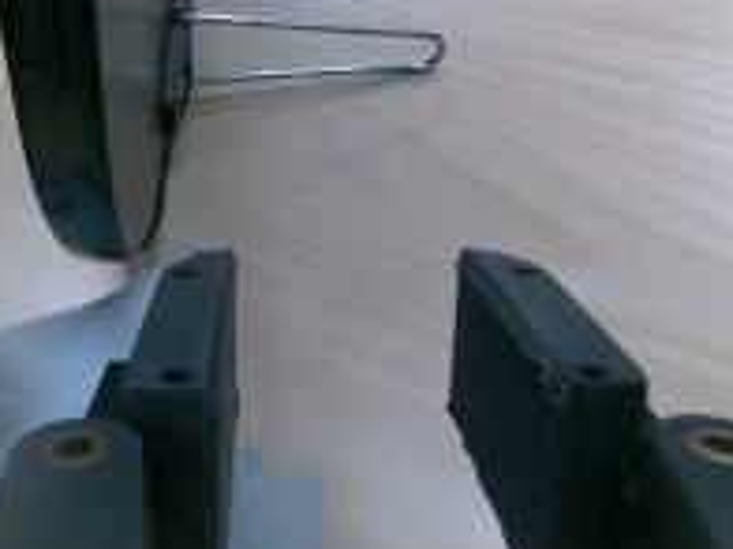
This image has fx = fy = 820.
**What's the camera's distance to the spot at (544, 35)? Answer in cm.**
24 cm.

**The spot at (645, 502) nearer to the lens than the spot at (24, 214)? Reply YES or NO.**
YES

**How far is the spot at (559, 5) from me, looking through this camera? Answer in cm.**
24 cm from the camera.

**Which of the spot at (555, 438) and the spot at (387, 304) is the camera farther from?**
The spot at (387, 304) is the farther one.

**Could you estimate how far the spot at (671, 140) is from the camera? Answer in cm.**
Somewhere near 21 cm.

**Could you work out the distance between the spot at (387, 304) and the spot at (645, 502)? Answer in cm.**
About 12 cm.

